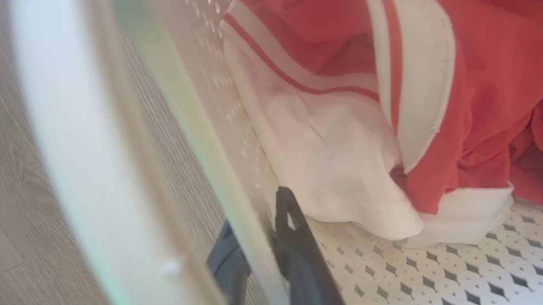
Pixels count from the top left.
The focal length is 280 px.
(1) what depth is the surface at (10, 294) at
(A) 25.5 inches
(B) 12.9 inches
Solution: B
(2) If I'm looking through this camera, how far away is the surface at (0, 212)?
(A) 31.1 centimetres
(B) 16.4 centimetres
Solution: A
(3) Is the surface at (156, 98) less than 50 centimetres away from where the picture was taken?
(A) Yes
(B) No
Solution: A
